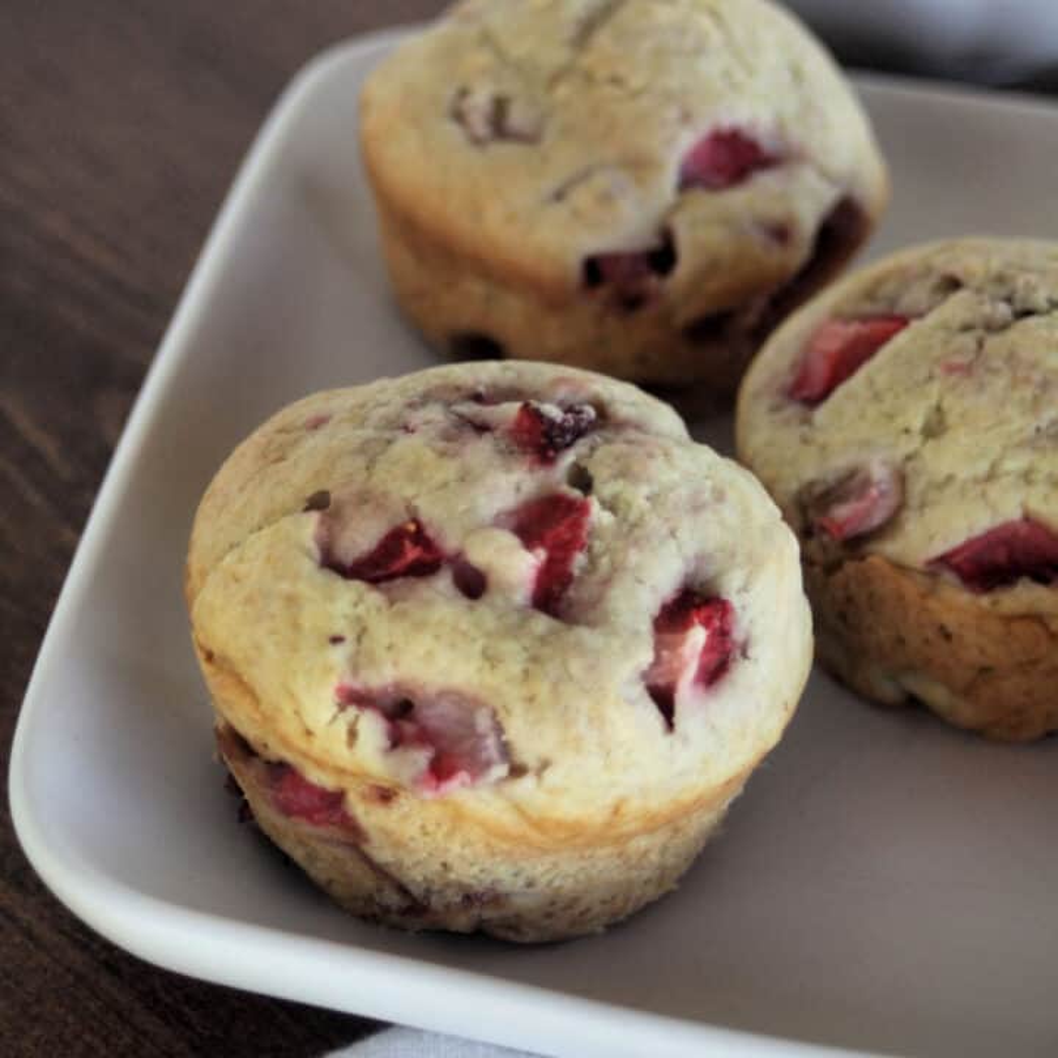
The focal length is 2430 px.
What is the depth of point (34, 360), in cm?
37.1
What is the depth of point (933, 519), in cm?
30.4
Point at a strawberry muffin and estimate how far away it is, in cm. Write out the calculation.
Location: (491, 645)
Opposite edges: (187, 575), (791, 707)
Size in pixels = √((791 - 187)² + (707 - 575)²) = 618 px
True size ≈ 7.0 cm
Depth = focal length × true size / size in pixels = 2430 × 7.0 / 618 = 27.5 cm
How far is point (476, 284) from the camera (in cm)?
35.7
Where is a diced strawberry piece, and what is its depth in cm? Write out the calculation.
Location: (438, 733)
Opposite edges: (340, 686), (504, 763)
Size in pixels = √((504 - 340)² + (763 - 686)²) = 181 px
True size ≈ 2.0 cm
Depth = focal length × true size / size in pixels = 2430 × 2.0 / 181 = 26.9 cm
